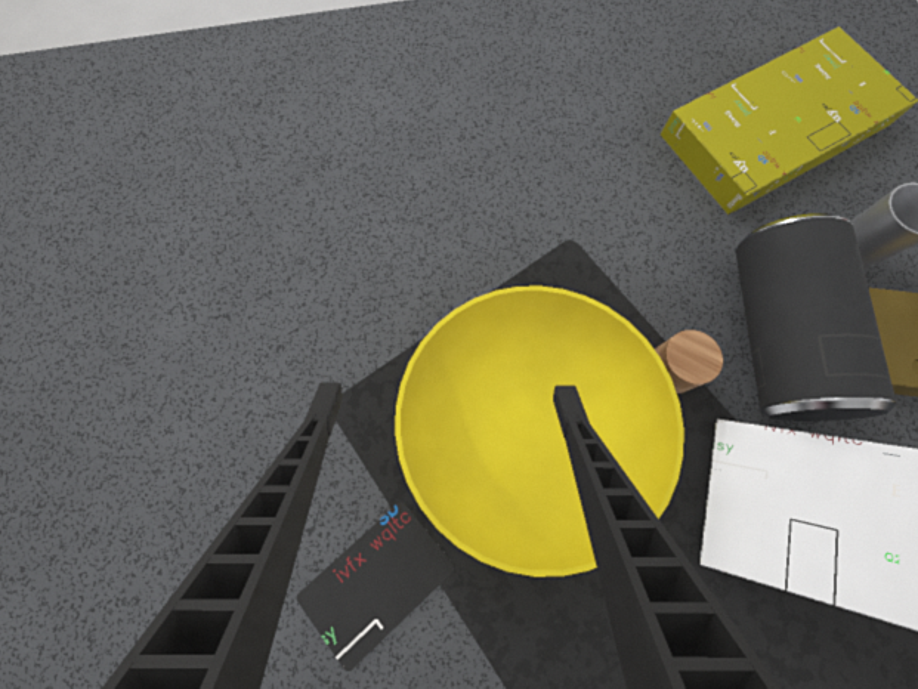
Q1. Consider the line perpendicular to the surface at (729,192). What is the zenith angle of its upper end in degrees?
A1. Approx. 90°

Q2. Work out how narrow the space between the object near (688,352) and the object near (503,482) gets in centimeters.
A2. Approx. 0.9cm

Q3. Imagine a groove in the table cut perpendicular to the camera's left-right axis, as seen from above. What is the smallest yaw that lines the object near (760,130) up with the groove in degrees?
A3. Approx. 62°

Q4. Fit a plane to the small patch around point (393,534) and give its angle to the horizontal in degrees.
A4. Approx. 0°

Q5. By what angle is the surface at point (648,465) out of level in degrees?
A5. Approx. 52°

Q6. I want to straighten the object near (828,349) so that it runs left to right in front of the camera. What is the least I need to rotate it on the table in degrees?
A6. Approx. 88°

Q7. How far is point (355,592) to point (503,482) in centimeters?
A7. Approx. 11.3cm

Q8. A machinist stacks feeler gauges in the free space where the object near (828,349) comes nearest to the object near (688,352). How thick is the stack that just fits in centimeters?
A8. Approx. 2.6cm

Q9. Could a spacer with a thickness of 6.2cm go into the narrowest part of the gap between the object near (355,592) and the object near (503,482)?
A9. Nope

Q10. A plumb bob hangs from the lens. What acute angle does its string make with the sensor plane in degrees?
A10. Approx. 74°

